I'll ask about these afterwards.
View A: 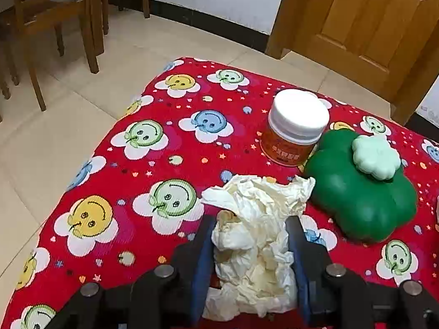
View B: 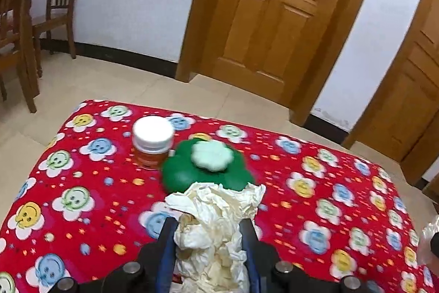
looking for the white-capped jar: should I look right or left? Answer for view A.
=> right
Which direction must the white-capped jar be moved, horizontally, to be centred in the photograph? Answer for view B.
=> right
